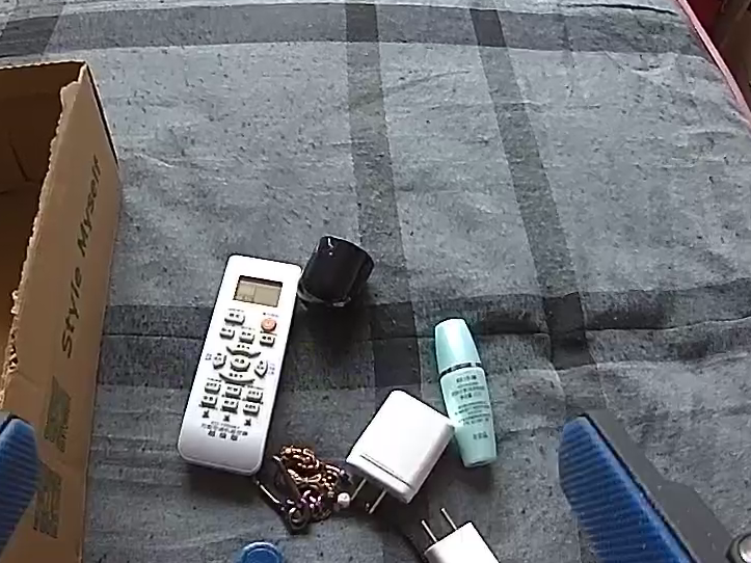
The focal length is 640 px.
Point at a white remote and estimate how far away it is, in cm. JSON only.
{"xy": [240, 364], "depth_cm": 35.7}
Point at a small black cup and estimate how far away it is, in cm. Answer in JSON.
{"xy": [337, 272], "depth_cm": 37.4}
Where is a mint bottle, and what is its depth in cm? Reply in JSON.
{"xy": [463, 392], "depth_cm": 34.3}
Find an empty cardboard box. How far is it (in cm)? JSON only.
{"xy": [77, 260], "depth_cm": 33.7}
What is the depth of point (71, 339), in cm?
31.7
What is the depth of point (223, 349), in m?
0.364
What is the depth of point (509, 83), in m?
0.505
